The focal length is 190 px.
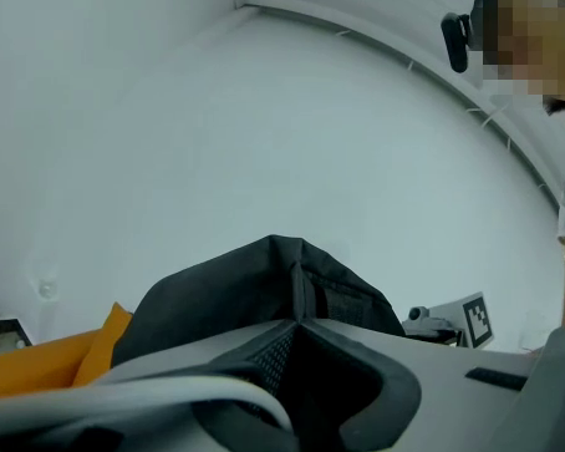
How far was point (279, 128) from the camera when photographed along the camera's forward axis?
79.4 centimetres

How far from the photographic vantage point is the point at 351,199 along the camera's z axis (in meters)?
0.74

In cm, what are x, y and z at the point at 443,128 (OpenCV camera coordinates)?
(102.0, -62.9, 88.5)

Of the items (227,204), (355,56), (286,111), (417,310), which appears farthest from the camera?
(355,56)

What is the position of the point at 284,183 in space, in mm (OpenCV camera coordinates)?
(7, -170, 740)

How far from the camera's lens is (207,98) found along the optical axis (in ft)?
2.63

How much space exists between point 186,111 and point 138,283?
2.599ft

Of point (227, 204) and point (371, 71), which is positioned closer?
point (227, 204)

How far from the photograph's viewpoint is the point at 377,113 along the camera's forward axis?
0.85 meters

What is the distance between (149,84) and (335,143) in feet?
3.46

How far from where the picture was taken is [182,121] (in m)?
0.77

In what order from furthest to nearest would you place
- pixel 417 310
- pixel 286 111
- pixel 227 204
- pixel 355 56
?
pixel 355 56 > pixel 286 111 > pixel 227 204 > pixel 417 310

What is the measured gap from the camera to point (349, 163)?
2.561 ft

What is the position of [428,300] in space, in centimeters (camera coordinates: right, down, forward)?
(65.6, 33.9, 67.7)

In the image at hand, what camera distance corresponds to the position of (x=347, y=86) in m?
0.88

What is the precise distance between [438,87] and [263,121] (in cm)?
141.1

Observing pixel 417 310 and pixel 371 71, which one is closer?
pixel 417 310

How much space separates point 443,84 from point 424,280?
151.9cm

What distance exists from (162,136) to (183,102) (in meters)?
0.21

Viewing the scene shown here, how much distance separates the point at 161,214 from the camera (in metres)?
0.68

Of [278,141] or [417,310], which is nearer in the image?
[417,310]

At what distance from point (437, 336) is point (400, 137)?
1008 millimetres

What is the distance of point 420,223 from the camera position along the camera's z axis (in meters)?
0.75
